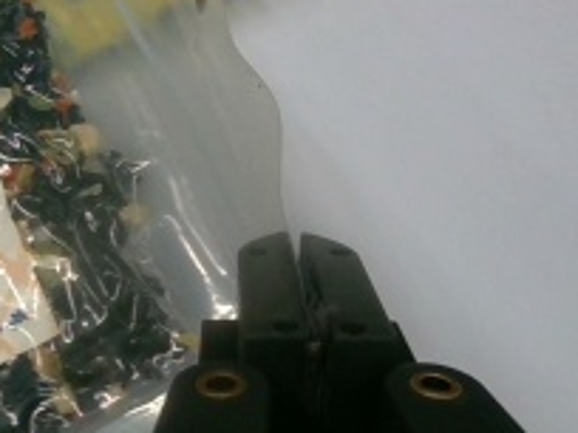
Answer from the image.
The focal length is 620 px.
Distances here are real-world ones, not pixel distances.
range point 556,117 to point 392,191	8.8 cm
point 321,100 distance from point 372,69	3.1 cm
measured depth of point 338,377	7.8 cm
